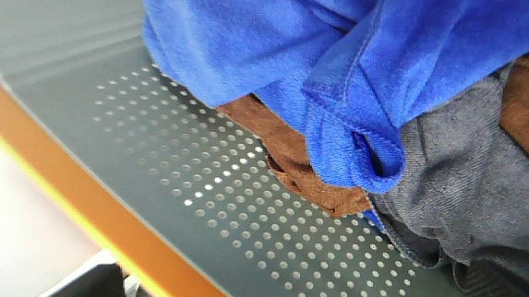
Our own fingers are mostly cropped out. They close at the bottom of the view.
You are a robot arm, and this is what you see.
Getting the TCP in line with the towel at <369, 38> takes 3.8 cm right and 5.6 cm up.
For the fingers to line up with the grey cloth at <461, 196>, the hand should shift 10.0 cm right.
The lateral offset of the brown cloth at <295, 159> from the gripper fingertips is 0.5 cm right.
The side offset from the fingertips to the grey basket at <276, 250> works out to 0.9 cm left.
